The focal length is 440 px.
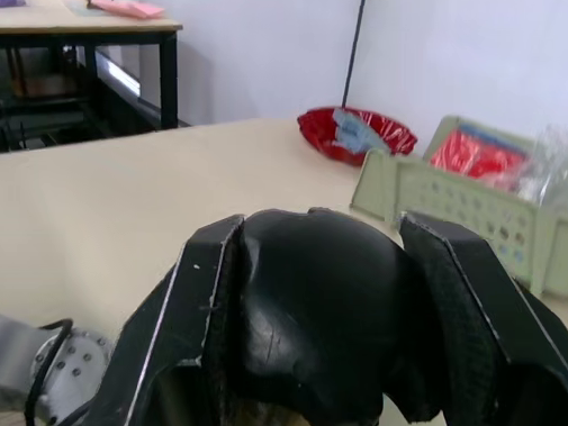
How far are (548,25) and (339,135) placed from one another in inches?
15.49

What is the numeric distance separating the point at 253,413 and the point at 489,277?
0.044 meters

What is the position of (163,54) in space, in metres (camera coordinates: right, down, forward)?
(-0.410, -0.541, 1.480)

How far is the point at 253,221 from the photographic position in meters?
0.089

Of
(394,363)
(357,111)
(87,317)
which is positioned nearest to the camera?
(394,363)

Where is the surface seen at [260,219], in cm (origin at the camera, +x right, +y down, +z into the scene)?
(-0.5, 0.1, 9.0)

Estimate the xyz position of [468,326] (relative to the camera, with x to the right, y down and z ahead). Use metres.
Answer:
(0.027, 0.017, 0.065)

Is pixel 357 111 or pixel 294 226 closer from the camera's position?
pixel 294 226

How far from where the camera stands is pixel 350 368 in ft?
0.218

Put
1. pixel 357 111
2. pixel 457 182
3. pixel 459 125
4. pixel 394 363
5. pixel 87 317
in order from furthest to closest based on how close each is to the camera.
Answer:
pixel 357 111 → pixel 459 125 → pixel 457 182 → pixel 87 317 → pixel 394 363

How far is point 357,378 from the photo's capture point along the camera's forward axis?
0.217ft

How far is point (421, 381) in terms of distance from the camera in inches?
2.76

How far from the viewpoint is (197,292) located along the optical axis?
6.7cm

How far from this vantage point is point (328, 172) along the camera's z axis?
2.532 feet

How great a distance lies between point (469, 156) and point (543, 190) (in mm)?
161

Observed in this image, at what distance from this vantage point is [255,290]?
0.074 metres

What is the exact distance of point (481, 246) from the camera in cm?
7.3

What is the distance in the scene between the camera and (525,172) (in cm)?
59.3

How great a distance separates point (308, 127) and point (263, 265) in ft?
2.613

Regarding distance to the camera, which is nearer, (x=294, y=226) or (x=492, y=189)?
(x=294, y=226)

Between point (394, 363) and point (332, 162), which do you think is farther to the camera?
point (332, 162)

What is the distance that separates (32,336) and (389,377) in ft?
1.086
